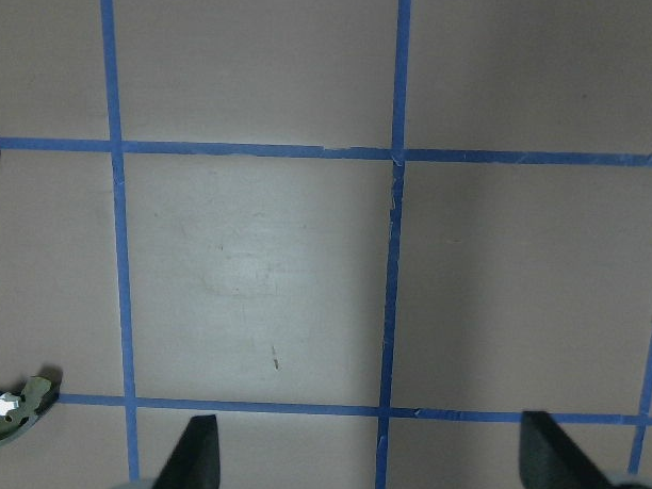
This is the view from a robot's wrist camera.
the spot at x=222, y=87 depth value: 0.411 meters
the spot at x=511, y=281 camera depth: 0.437 meters
the spot at x=521, y=388 distance from viewpoint: 0.457 meters
